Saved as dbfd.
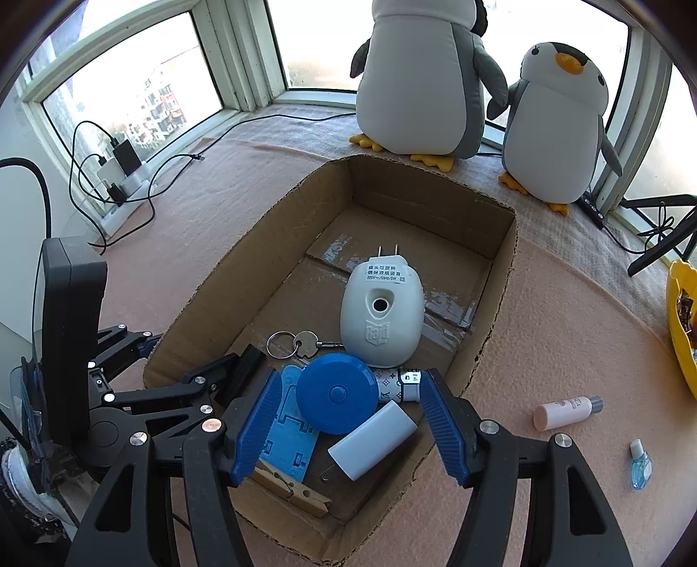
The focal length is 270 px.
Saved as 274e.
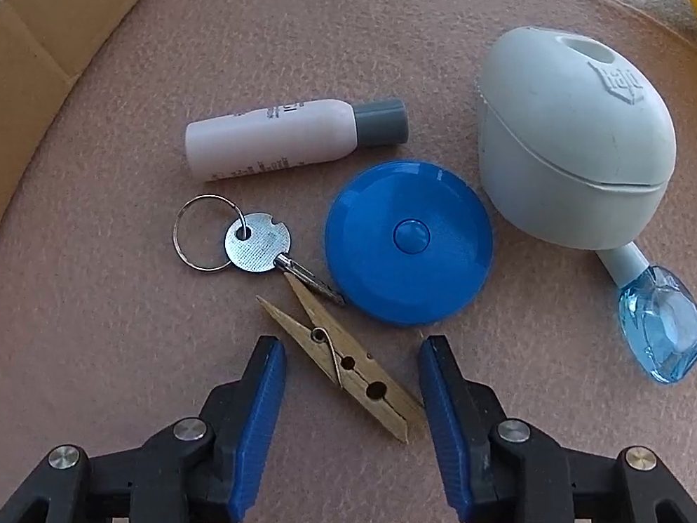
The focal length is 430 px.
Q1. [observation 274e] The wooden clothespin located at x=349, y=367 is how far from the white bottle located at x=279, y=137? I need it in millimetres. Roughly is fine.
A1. 71 mm

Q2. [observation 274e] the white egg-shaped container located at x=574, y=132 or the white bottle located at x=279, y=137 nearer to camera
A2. the white egg-shaped container

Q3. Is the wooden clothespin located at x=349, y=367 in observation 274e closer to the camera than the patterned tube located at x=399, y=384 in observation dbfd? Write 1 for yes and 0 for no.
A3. 1

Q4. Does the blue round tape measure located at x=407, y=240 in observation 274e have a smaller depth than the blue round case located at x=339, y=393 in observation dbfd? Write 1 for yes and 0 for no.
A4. 1

